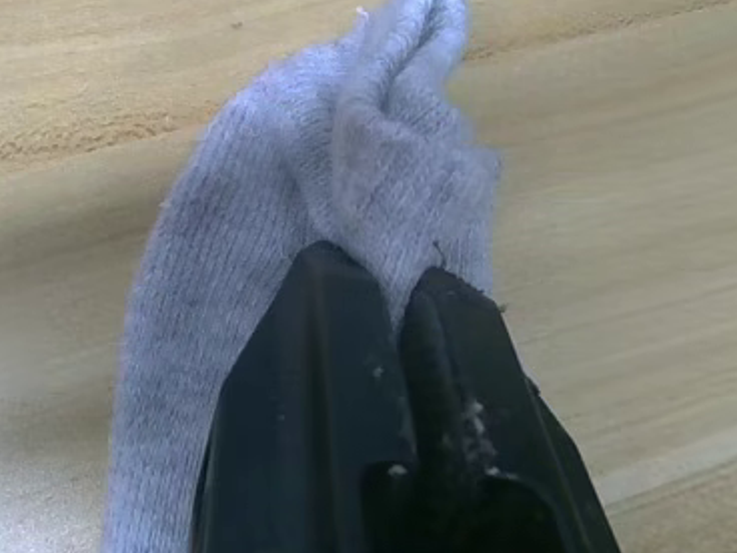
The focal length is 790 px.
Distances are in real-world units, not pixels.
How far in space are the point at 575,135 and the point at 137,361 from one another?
87 mm

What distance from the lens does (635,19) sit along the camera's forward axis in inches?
5.87

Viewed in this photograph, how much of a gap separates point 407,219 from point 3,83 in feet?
0.237

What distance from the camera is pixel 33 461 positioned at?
10.7 centimetres

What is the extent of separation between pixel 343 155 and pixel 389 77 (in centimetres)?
2.2

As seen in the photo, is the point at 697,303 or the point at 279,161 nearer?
the point at 279,161

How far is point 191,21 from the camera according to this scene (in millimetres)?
126

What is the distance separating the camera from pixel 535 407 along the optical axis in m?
0.072

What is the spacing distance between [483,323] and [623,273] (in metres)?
0.069

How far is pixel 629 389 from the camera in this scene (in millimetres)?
134

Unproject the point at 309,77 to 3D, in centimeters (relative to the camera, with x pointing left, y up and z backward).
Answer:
(0.8, 2.7, -10.7)

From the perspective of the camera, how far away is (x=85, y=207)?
0.382 feet

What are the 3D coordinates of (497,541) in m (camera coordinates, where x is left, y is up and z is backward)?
(-0.010, -0.021, -0.066)

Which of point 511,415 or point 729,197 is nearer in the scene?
point 511,415

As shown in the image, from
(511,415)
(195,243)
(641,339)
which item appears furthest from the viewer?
(641,339)

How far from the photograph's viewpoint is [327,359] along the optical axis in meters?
0.068

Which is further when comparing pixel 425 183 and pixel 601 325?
pixel 601 325

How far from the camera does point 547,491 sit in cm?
6.5

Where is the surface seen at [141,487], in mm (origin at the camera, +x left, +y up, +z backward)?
(29, -27, -99)

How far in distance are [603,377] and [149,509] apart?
0.249 ft

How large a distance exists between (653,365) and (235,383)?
87 millimetres

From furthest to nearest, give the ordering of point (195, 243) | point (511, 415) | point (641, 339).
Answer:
1. point (641, 339)
2. point (195, 243)
3. point (511, 415)

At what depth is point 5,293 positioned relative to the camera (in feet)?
0.367
